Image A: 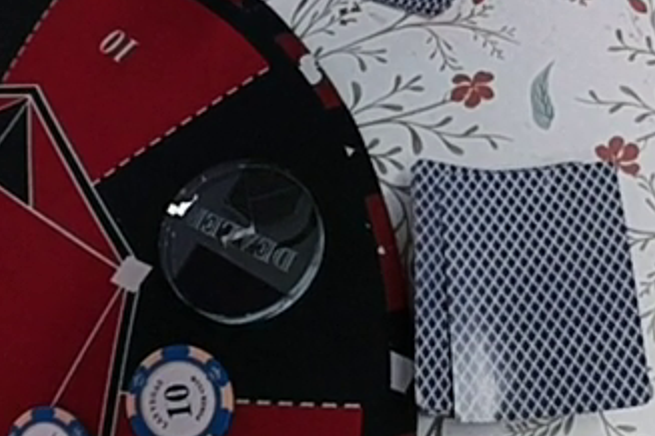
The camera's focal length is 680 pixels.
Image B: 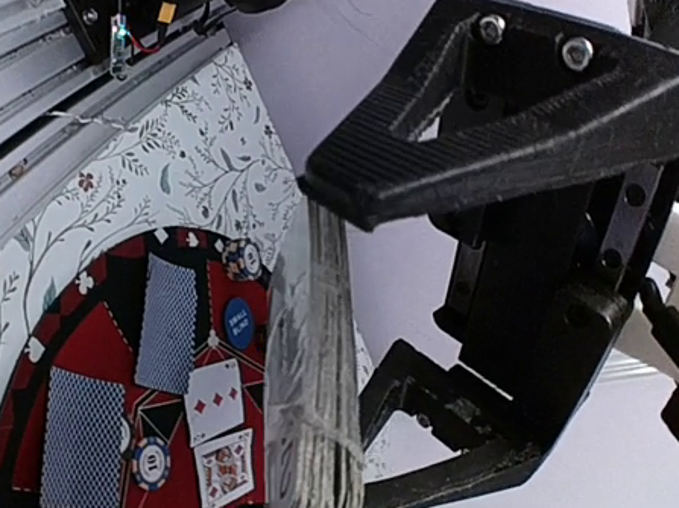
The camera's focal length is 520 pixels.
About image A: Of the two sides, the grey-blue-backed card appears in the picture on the right.
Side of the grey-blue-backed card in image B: left.
